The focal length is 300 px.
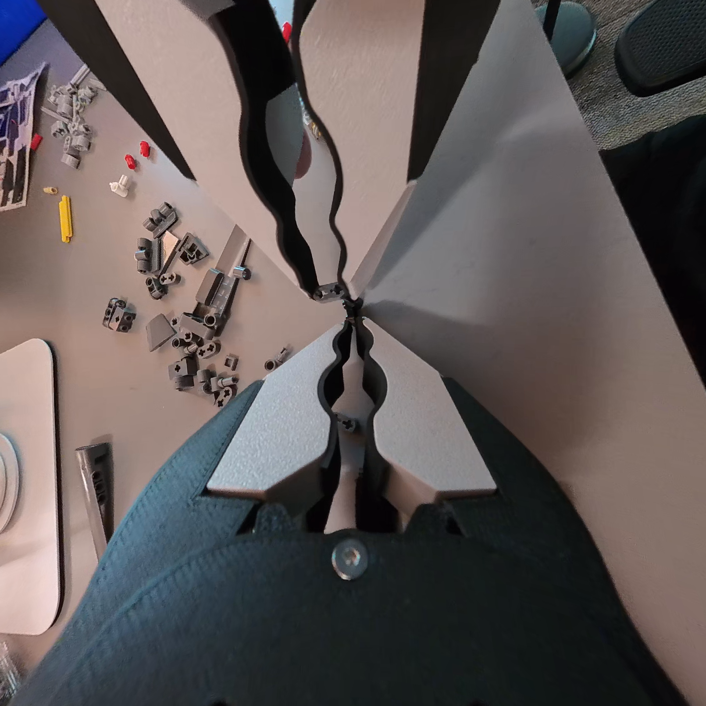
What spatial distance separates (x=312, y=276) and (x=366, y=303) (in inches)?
1.47

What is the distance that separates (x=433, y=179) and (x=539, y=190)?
4.9cm

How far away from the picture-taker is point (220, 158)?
0.082m

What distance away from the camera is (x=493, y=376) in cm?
13.2

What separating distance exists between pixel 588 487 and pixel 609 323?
6.6 cm

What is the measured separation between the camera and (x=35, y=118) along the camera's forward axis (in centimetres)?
30.3

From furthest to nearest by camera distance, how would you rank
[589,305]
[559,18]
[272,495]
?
[559,18] → [589,305] → [272,495]

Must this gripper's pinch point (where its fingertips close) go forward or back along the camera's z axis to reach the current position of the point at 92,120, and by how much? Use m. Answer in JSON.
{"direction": "forward", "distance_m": 0.113}

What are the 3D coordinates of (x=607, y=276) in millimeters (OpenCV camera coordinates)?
(104, -31, 121)

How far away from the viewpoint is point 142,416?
8.13 inches

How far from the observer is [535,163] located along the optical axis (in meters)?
0.134

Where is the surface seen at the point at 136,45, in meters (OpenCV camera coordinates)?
(-0.047, -0.067, 0.064)

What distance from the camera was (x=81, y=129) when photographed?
0.851ft

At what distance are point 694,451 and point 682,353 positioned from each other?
3.5cm

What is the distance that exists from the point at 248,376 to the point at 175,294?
3.43 inches

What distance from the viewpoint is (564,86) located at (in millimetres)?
133

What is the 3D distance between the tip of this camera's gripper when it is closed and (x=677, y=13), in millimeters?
364

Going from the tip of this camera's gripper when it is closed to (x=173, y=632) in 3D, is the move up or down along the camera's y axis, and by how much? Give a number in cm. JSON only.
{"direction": "down", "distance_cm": 5.5}

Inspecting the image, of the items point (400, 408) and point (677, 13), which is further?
point (677, 13)

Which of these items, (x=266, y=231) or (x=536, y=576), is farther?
(x=266, y=231)

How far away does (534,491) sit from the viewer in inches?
2.49

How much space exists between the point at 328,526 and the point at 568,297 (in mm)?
155

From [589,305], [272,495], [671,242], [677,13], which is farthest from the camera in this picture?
[677,13]

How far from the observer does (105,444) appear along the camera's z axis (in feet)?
0.696

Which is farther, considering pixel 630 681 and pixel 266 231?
pixel 266 231

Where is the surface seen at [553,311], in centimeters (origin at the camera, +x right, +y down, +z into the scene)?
(8.6, -1.8, 12.6)

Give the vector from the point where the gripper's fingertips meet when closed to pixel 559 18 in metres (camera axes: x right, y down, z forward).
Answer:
(0.563, -0.897, 0.656)
